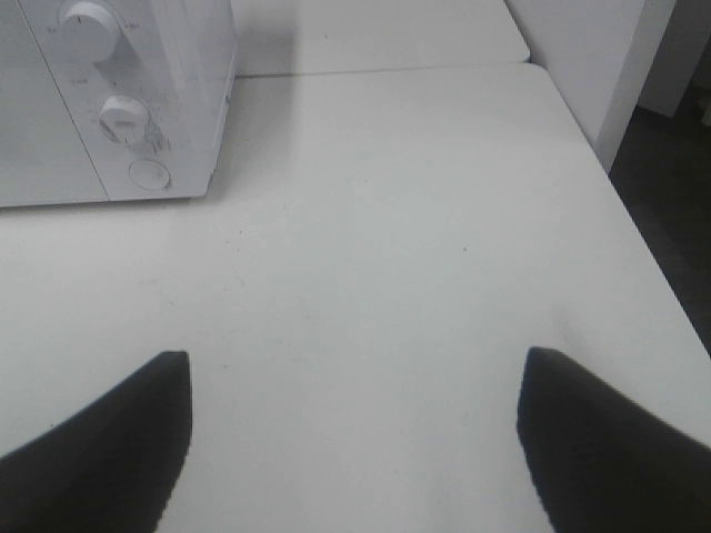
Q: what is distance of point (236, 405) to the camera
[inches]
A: 15.8
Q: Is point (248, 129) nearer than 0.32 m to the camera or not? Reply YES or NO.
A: NO.
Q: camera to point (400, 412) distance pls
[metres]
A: 0.392
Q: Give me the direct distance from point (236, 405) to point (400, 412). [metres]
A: 0.118
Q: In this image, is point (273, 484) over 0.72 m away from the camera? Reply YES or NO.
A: NO.
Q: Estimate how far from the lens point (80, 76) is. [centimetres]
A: 44.0
